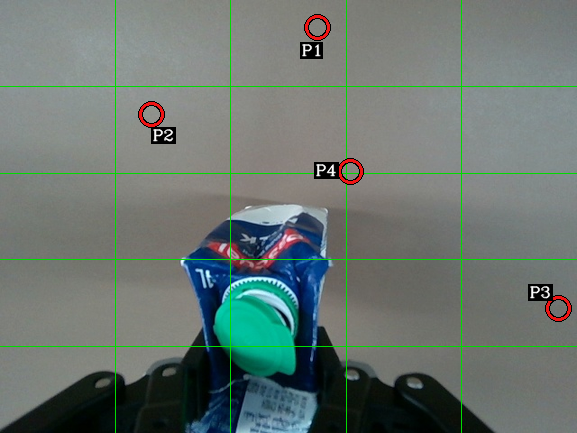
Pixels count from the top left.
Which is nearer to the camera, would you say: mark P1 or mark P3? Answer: Mark P1.
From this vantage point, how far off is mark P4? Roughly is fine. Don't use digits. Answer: Thirty-five centimetres.
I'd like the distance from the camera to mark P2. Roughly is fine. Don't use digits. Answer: Thirty-four centimetres.
